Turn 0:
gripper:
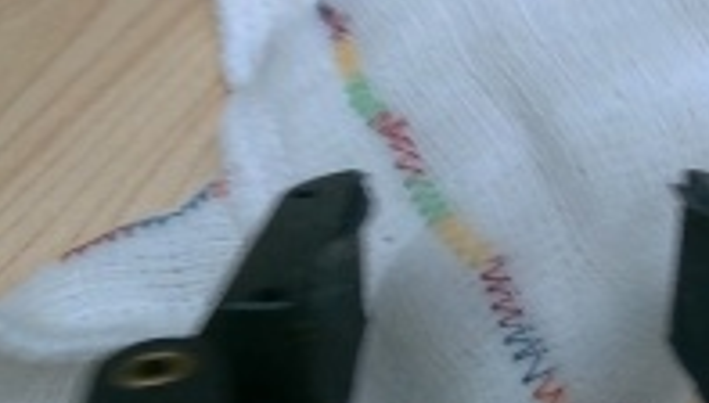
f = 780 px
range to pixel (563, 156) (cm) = 11.2
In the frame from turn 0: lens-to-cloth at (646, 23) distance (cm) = 11.9
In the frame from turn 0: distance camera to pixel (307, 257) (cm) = 8.5
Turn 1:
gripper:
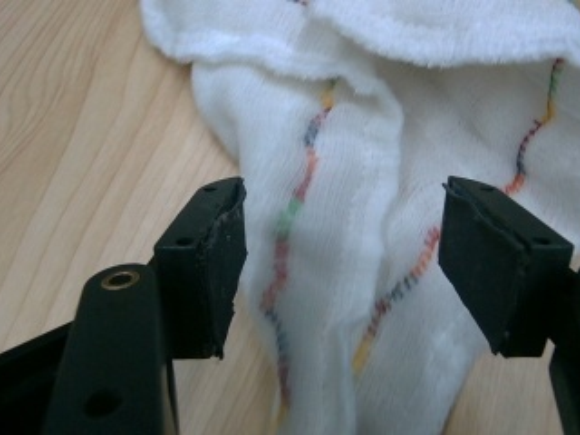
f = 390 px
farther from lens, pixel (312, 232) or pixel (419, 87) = pixel (419, 87)
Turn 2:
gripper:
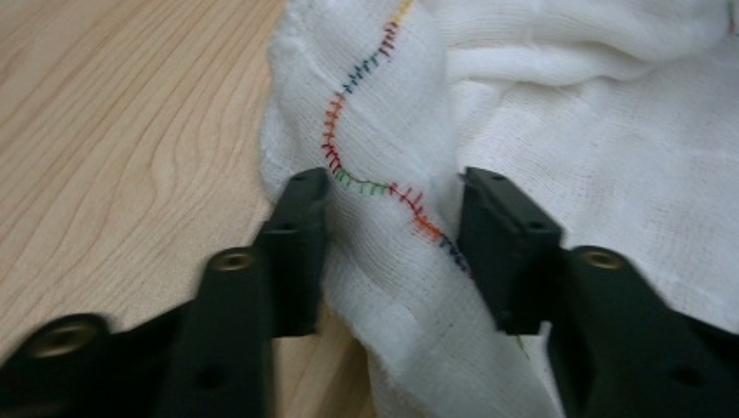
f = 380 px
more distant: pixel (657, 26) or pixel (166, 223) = pixel (657, 26)
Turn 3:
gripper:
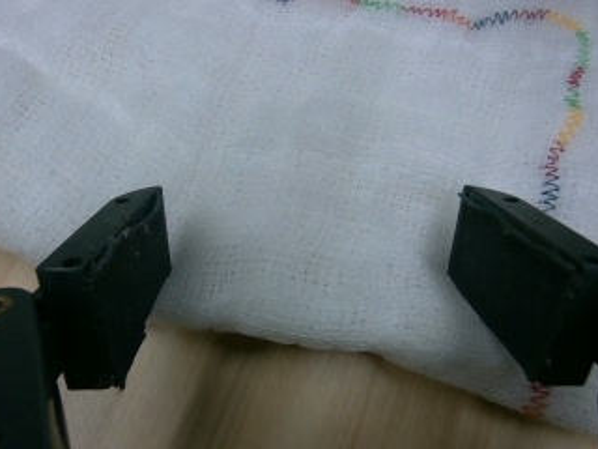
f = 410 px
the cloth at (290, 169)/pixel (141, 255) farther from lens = cloth at (290, 169)
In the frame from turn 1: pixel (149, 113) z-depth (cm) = 16.3
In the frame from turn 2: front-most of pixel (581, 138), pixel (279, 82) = pixel (279, 82)
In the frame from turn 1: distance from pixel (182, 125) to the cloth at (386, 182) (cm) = 8.5
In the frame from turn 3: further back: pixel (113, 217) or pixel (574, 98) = pixel (574, 98)
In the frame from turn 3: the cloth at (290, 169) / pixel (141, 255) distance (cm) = 5.3
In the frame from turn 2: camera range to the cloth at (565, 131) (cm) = 13.9
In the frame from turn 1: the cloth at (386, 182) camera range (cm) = 12.4
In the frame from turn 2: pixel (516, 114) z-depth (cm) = 14.0
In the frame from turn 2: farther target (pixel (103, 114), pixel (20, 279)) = pixel (103, 114)
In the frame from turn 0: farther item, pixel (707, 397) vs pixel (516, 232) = pixel (516, 232)
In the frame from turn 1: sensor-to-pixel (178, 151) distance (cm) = 15.4
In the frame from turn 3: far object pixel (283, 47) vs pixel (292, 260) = pixel (283, 47)
